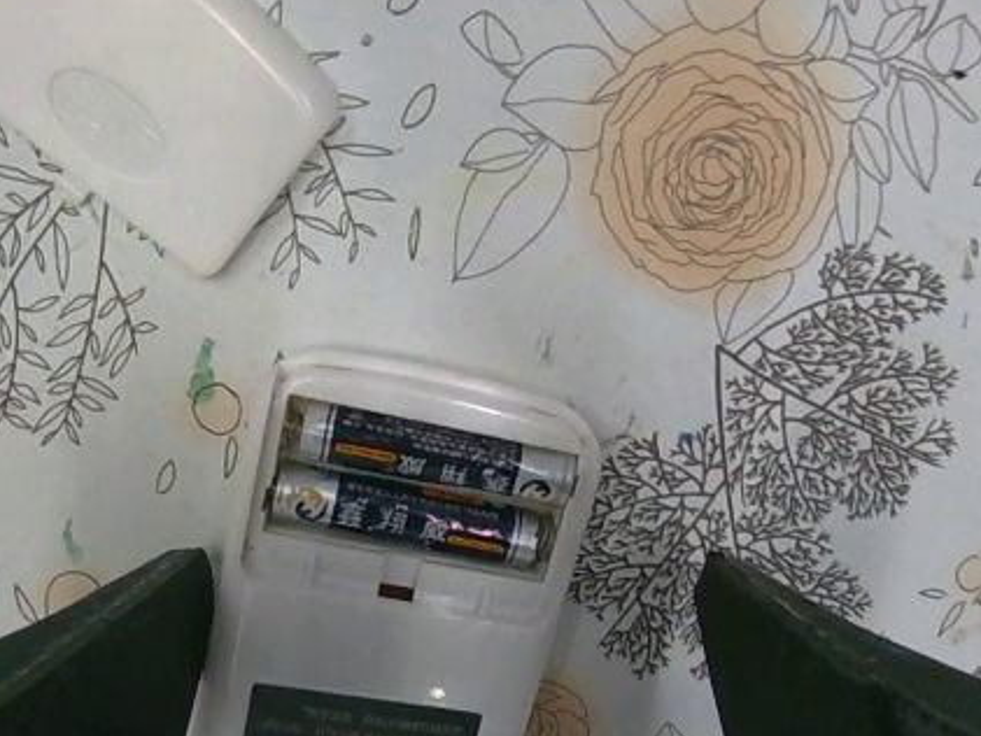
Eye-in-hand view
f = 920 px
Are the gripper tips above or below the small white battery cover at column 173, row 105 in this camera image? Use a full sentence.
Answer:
The gripper tips appear below the small white battery cover at column 173, row 105 in the camera image.
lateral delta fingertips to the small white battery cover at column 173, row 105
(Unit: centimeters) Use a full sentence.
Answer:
The side offset from the fingertips to the small white battery cover at column 173, row 105 works out to 4.2 centimetres to the left.
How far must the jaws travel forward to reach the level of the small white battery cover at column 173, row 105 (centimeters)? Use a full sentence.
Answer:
The approach depth from the fingertips to the small white battery cover at column 173, row 105 is about 4.5 centimetres.
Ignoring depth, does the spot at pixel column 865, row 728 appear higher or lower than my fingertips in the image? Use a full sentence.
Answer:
The spot at pixel column 865, row 728 is lower in the image.
